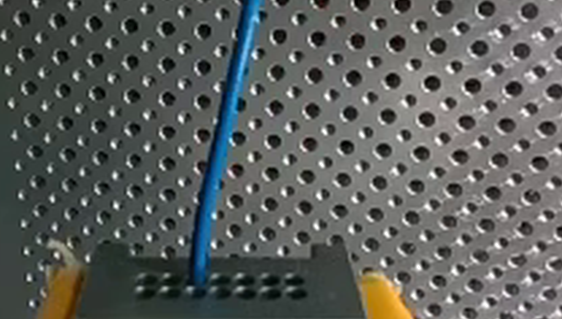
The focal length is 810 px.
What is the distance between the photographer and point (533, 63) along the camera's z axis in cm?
42.2

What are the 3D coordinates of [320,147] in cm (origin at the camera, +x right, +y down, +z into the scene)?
(2.1, -0.7, 45.2)

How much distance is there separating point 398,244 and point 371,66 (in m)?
0.108

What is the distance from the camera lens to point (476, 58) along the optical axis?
423 millimetres

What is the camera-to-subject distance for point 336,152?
1.483 feet

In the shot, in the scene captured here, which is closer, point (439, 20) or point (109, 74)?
point (439, 20)

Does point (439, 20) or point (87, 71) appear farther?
point (87, 71)

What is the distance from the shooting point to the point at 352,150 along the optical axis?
452 millimetres

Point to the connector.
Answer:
(222,306)

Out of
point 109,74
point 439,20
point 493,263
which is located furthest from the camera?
point 493,263

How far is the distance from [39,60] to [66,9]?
3.5 centimetres

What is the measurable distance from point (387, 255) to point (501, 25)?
144 mm

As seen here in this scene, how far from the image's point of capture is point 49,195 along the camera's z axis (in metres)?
0.481

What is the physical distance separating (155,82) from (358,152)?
0.387 feet

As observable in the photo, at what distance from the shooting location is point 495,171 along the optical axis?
17.67 inches

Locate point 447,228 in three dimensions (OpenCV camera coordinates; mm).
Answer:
(93, 39, 467)

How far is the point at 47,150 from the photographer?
467 millimetres

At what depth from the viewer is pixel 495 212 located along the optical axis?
0.459m
